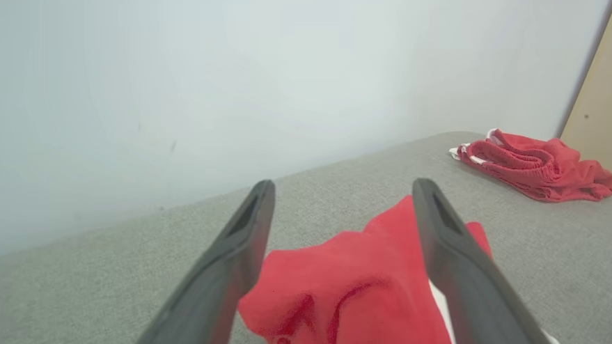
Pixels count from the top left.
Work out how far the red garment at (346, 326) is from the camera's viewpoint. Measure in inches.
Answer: 5.0
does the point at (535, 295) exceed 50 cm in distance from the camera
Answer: No
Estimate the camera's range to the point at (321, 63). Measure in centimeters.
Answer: 53.5
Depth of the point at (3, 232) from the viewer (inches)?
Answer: 16.0
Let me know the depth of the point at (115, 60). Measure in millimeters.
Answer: 397
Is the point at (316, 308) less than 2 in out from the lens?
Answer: No
